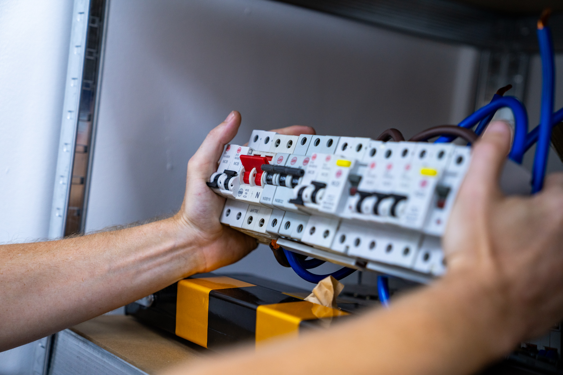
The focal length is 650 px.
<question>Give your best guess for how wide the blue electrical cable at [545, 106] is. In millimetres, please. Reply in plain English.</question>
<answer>10 millimeters, roughly.</answer>
